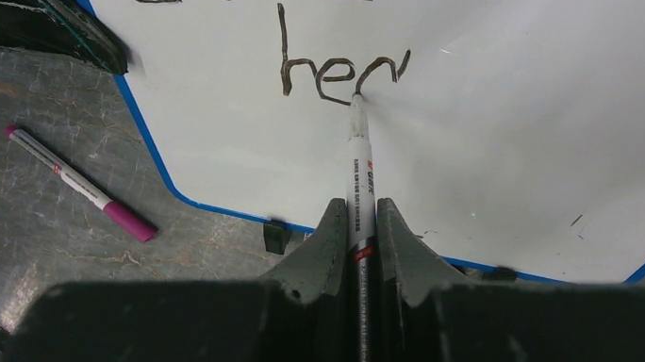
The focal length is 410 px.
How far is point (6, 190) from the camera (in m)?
0.318
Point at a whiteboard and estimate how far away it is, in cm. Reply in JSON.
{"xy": [570, 115], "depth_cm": 16.5}
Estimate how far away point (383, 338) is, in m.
0.091
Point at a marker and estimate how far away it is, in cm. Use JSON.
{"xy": [142, 231], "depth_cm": 30.1}
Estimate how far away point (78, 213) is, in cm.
31.3
